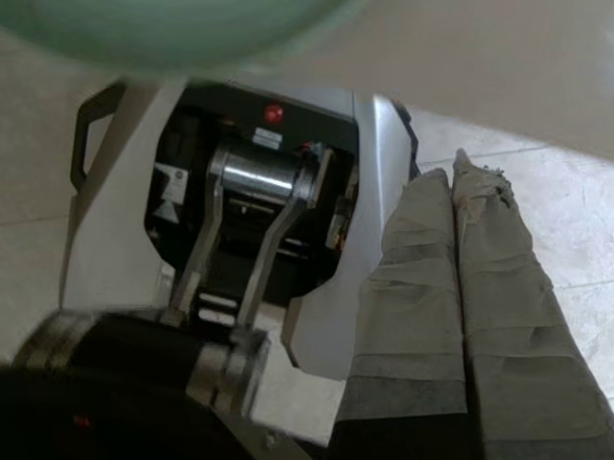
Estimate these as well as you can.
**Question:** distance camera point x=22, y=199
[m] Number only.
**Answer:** 1.35

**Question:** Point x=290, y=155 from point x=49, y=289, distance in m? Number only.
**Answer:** 0.76

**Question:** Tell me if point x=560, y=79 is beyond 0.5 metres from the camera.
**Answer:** Nope.

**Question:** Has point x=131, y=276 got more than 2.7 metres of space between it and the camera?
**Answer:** Nope.

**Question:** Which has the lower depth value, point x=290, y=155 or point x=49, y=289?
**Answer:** point x=290, y=155

